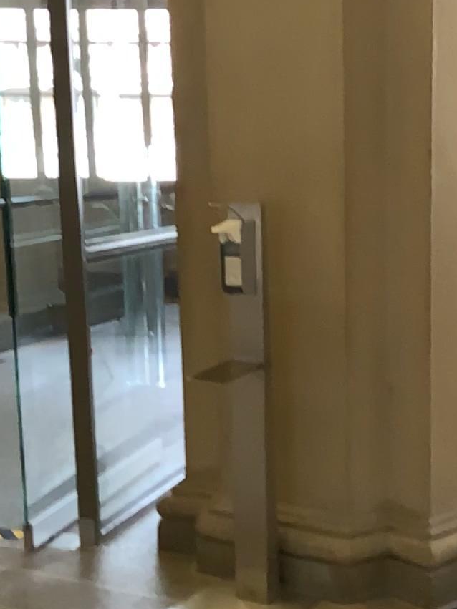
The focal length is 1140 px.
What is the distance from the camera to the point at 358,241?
375 centimetres

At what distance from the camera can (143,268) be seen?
14.9 feet

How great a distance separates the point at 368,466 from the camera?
3836mm

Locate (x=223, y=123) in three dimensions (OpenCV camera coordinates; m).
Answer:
(-0.01, -0.61, 3.91)

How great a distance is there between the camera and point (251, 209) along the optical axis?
369cm

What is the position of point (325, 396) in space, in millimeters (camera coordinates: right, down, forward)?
(326, 311, 3812)

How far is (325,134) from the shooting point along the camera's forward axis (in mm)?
3673

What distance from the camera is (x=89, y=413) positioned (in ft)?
14.5

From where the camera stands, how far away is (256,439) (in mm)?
3704

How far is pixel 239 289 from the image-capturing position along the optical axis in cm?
365

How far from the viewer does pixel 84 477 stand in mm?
4370
